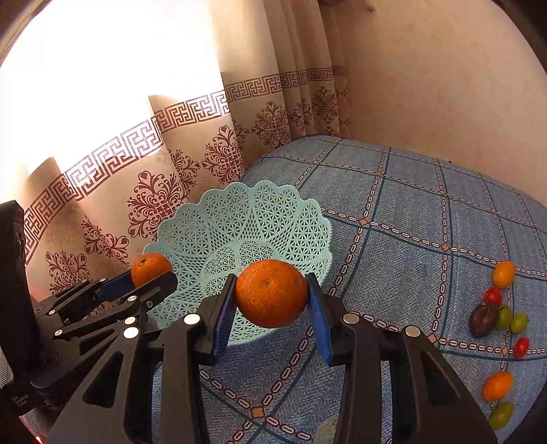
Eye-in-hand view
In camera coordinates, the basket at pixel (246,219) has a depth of 28.9 cm.
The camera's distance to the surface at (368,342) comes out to 6.0 cm.
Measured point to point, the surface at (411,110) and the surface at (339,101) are 36.6 cm apart.
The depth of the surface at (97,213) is 22.6 cm.
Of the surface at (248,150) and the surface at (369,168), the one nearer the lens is the surface at (369,168).
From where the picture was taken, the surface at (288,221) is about 26.2 cm away.
